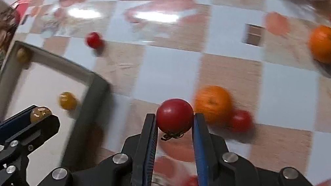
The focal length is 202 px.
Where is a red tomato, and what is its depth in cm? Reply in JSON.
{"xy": [175, 114], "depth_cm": 11.0}
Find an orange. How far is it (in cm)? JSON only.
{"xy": [212, 104], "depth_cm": 16.5}
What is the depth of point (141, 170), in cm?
7.1
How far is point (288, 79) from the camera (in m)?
0.183
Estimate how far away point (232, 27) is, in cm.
21.6
